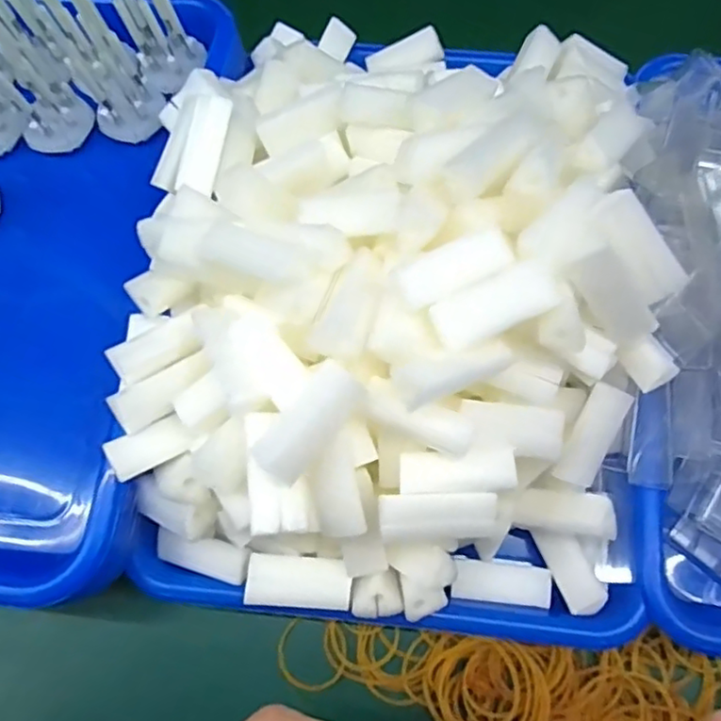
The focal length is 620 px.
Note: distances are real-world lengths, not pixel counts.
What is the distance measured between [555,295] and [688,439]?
117mm

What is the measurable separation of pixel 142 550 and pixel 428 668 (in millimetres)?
143

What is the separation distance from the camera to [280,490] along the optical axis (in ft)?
0.758

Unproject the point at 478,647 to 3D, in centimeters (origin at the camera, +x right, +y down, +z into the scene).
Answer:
(5.4, 13.2, 28.4)

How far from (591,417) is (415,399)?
94 millimetres

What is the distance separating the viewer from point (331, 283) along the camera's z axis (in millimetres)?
246

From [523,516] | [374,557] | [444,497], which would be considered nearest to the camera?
[444,497]

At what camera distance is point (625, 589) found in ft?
0.898

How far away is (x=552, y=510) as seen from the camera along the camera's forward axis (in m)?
0.287

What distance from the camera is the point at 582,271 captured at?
222mm

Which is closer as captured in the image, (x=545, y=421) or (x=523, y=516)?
(x=545, y=421)

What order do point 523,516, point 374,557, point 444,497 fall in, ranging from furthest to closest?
point 523,516, point 374,557, point 444,497

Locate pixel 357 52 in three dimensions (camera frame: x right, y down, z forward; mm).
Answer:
(-1, -191, 387)

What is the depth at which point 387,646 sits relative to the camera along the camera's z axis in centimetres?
29.6

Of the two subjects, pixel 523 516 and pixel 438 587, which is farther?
pixel 523 516

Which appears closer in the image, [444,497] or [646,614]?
[444,497]

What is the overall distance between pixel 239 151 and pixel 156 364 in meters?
0.112

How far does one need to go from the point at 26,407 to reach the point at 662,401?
1.405ft

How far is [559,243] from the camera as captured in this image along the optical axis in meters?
0.228

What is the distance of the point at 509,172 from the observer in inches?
9.49

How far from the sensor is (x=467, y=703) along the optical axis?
28.1 cm

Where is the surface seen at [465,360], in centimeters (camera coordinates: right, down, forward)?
(3.8, 0.0, 22.1)

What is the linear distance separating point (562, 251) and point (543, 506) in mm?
127
